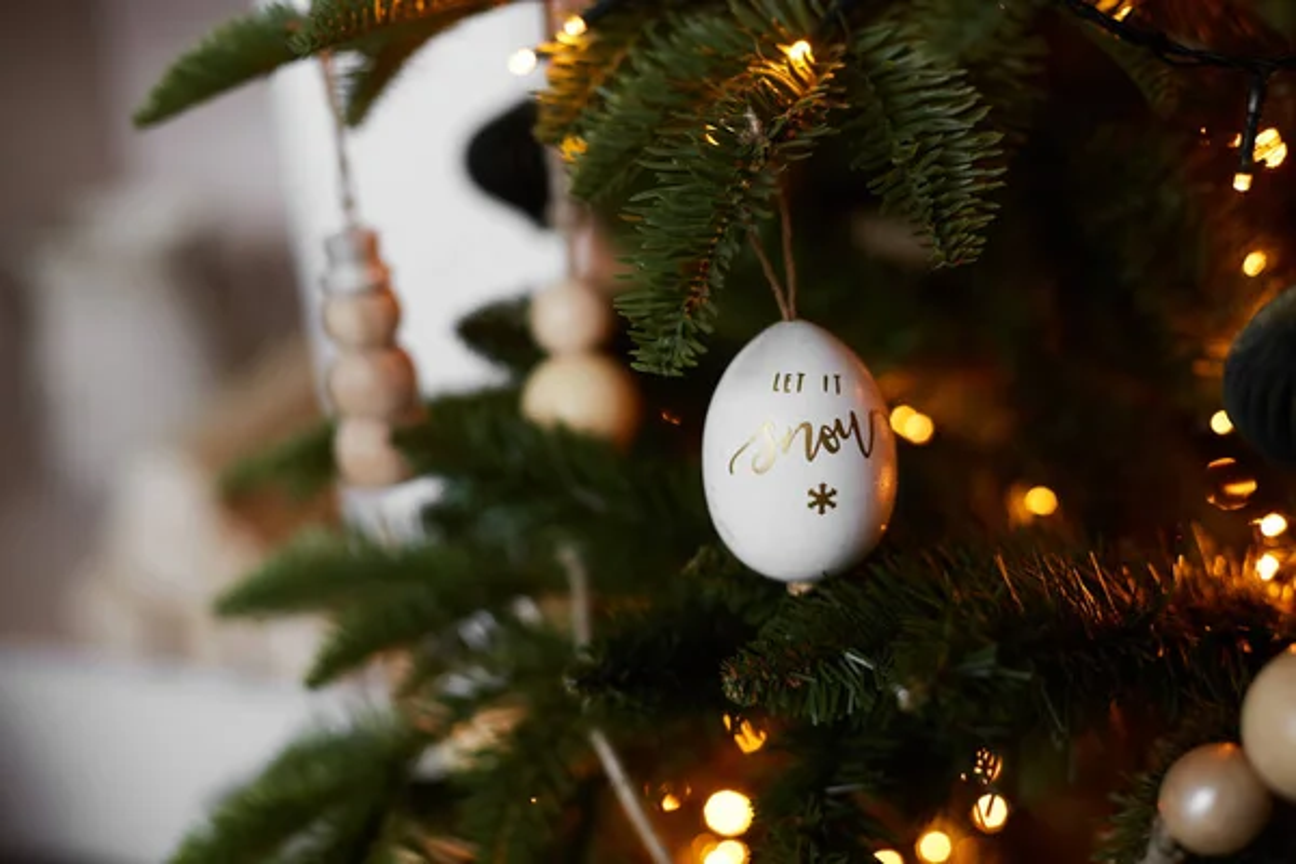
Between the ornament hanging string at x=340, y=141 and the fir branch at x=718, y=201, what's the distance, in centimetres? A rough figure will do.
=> About 16 cm.
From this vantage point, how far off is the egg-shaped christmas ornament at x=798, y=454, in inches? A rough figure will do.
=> That's 16 in.
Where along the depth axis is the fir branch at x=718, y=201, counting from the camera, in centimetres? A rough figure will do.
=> The depth is 39 cm.
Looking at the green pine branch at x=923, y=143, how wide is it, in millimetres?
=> 31 mm wide.
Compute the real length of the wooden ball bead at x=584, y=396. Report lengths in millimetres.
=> Estimated 34 mm.
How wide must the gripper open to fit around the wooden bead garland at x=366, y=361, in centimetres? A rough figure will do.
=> The wooden bead garland at x=366, y=361: about 2 cm.
